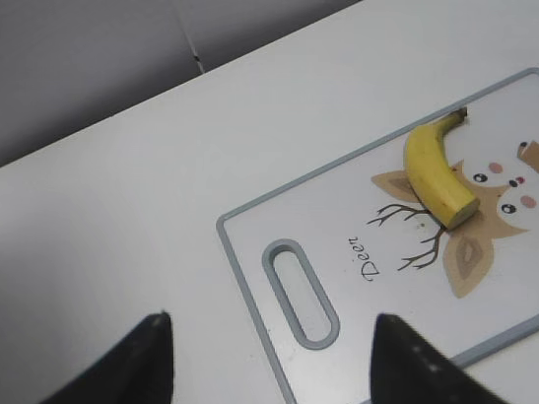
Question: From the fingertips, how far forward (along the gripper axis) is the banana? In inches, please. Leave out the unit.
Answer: 11.2

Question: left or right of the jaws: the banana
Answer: right

